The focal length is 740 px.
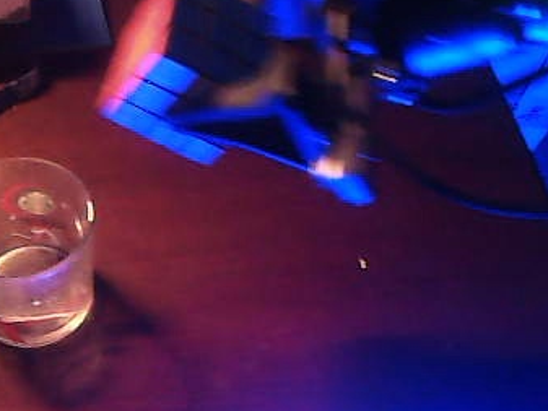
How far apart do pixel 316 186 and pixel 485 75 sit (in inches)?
7.67

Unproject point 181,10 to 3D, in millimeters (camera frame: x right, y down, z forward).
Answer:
(-41, -86, 322)

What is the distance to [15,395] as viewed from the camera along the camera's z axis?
41.7cm

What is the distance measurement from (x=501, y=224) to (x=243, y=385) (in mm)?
228

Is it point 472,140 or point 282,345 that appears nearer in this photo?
point 282,345

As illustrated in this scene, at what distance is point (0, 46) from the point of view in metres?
0.55

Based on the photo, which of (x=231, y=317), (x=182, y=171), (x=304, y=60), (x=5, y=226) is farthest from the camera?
(x=182, y=171)

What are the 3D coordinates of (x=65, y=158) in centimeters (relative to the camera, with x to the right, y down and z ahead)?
(-14.8, -3.4, 51.5)

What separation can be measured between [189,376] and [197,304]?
0.158 ft

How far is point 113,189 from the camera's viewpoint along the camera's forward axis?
507mm

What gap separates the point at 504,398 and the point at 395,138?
0.679 feet

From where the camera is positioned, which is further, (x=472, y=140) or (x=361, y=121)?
(x=472, y=140)

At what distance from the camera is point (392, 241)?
52.5 centimetres

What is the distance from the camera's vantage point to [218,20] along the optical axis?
333 millimetres

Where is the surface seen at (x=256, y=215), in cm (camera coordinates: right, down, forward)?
(-1.3, 0.7, 51.7)

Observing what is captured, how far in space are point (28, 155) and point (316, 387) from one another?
9.99 inches

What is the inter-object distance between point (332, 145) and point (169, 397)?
21.4cm

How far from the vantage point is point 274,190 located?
531 mm

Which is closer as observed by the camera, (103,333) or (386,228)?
(103,333)

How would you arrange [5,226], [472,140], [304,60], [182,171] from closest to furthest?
1. [304,60]
2. [5,226]
3. [182,171]
4. [472,140]

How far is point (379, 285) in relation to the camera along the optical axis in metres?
0.50

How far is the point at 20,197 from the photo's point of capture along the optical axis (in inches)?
16.39

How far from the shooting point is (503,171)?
57.9 centimetres
